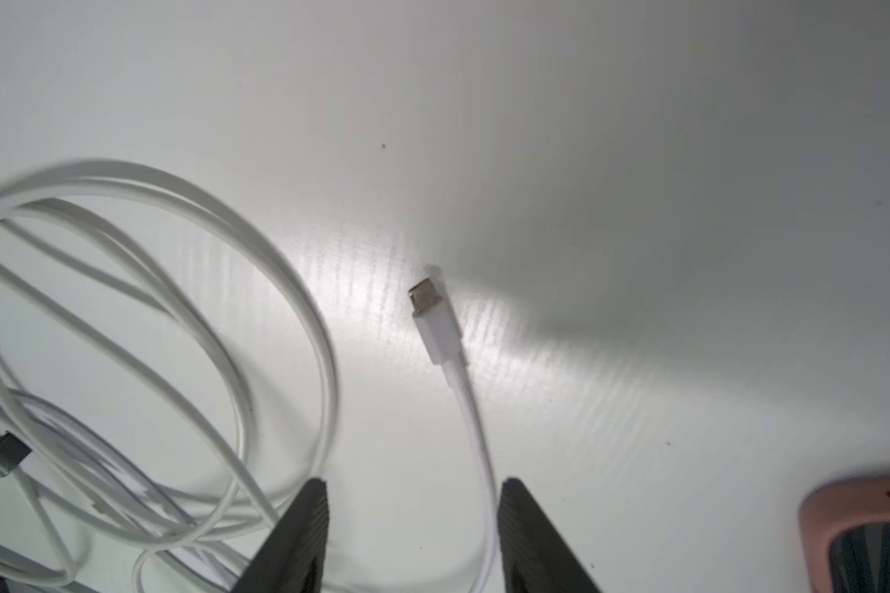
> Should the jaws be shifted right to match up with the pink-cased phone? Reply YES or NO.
YES.
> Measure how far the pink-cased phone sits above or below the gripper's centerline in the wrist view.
About 0.6 inches down.
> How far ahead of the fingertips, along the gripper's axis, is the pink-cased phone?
0.3 inches more.
